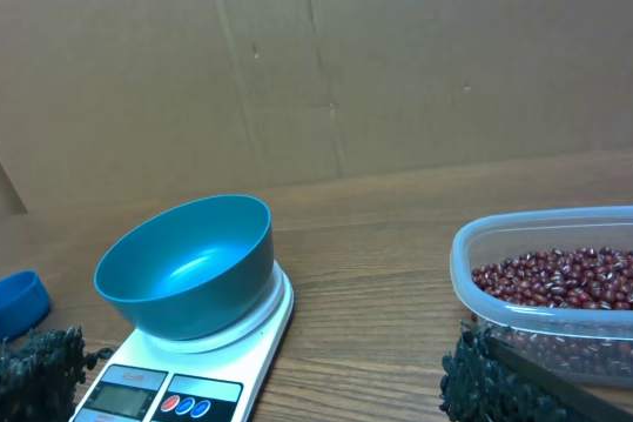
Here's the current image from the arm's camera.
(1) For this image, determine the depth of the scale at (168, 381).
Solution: Roughly 31.5 cm from the viewpoint.
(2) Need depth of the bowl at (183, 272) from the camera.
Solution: It's roughly 41.8 cm from the lens.
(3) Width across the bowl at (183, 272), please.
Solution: Maybe 13.5 cm.
